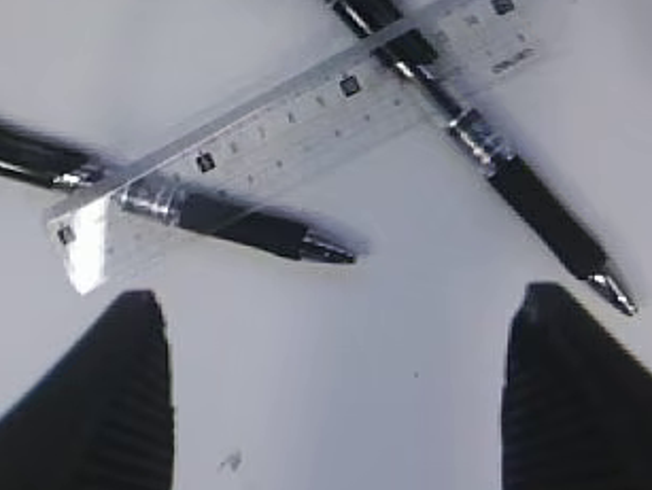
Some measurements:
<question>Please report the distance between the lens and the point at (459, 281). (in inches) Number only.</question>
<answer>12.2</answer>
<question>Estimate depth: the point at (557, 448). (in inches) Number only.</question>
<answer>4.0</answer>
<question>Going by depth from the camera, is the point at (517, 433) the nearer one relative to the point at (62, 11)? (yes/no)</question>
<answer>Yes</answer>
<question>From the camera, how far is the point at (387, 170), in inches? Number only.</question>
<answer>12.2</answer>
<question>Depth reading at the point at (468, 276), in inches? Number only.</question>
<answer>12.1</answer>
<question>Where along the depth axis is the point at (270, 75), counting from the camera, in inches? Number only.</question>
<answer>12.3</answer>
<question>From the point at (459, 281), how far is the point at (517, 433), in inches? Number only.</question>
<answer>7.7</answer>
